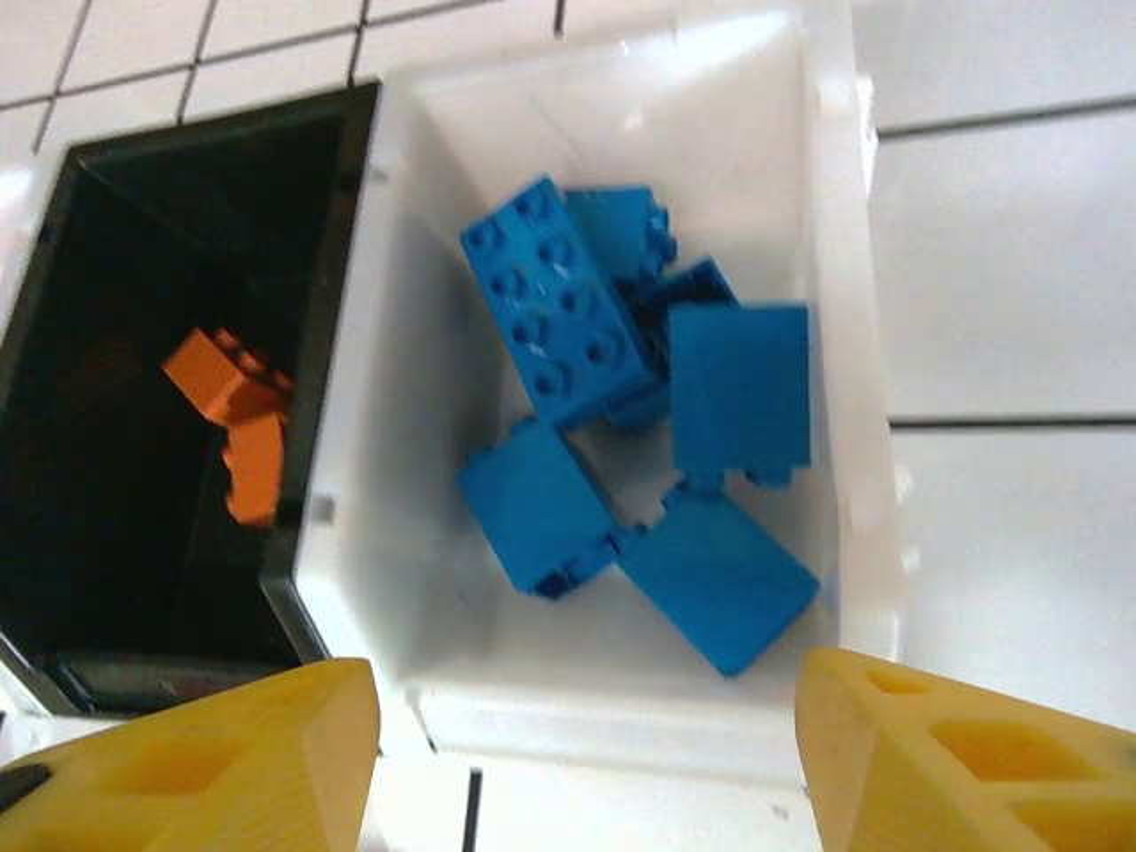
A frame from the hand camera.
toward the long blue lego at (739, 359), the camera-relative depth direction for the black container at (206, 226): closer
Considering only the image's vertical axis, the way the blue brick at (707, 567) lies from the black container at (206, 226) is down.
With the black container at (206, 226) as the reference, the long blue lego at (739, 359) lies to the right in the picture.
